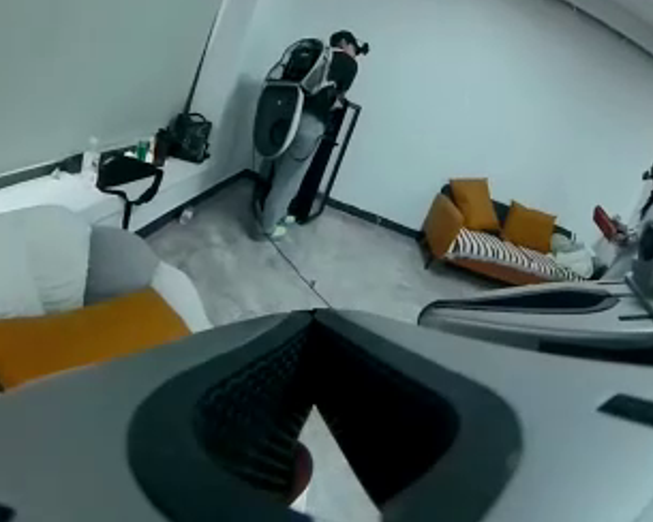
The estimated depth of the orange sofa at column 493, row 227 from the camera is 2.74 metres.
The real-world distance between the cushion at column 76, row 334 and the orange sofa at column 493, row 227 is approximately 2.95 metres.
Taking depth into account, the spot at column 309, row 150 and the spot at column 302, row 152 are 0.04 metres apart.
